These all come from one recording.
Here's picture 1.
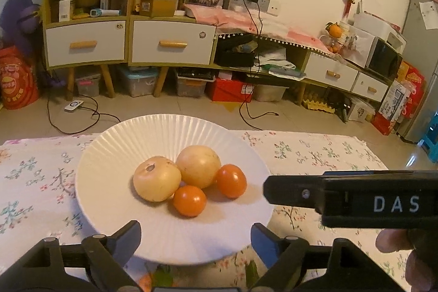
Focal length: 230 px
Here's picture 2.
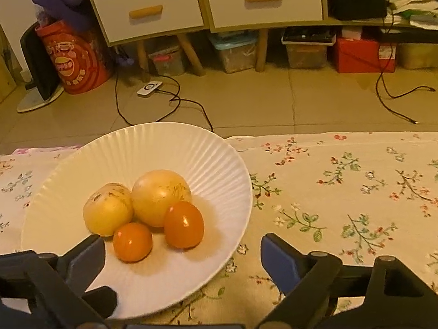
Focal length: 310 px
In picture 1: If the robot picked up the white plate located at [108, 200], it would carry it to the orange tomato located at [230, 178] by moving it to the right in the frame.
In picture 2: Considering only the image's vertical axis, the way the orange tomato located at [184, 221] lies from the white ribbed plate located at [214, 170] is down.
